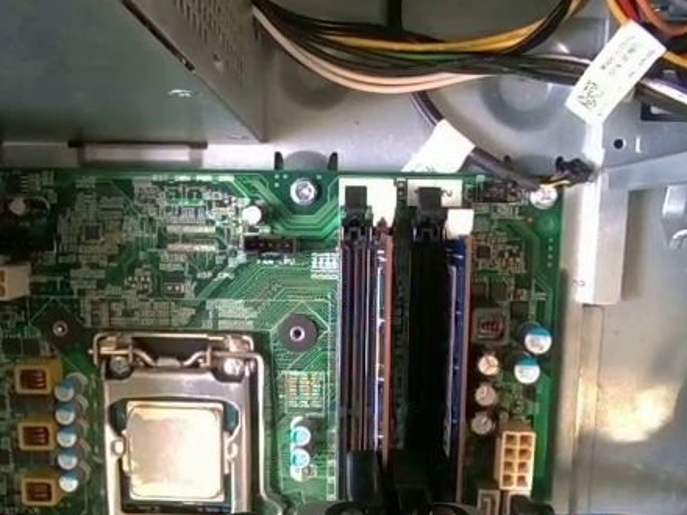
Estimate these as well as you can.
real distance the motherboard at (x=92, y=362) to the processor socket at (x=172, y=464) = 1.6in
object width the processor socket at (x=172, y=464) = 1.2in
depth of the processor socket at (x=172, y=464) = 7.7in
